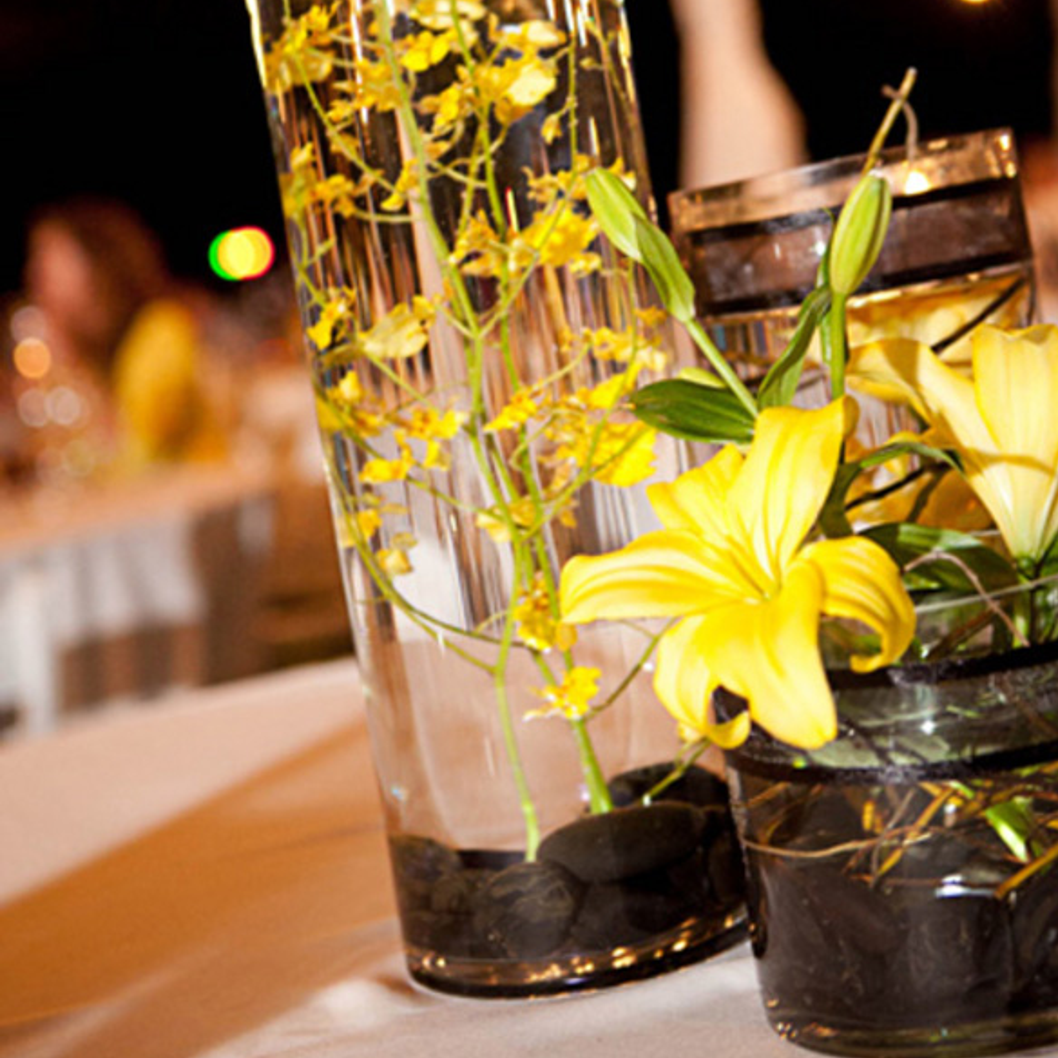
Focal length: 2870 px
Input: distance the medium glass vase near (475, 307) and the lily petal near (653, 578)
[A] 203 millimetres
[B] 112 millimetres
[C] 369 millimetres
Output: [A]
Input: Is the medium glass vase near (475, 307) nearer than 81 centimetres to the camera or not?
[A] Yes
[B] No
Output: [B]
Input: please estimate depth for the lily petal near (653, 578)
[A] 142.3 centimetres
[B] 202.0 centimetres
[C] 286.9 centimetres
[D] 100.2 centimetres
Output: [D]
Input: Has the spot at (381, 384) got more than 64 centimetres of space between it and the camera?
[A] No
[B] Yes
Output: [B]
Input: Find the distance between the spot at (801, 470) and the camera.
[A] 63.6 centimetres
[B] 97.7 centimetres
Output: [B]
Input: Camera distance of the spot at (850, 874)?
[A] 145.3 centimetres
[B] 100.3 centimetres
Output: [B]
